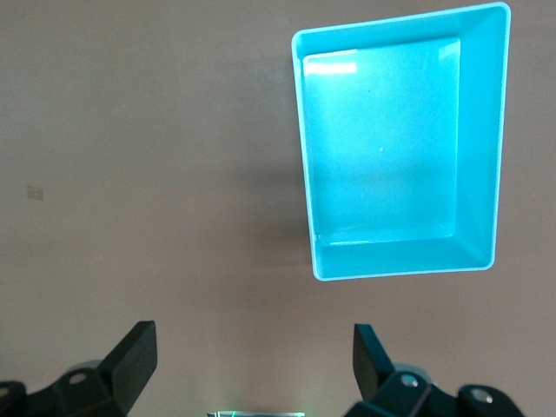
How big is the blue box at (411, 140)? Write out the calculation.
True span ≈ 31.5 cm
Edge pixels: (400, 18), (424, 272)
Span in the image = sqrt((424 - 400)^2 + (272 - 18)^2) = 255 px
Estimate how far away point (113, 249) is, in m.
0.593
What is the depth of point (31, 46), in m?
0.509
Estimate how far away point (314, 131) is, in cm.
50.9
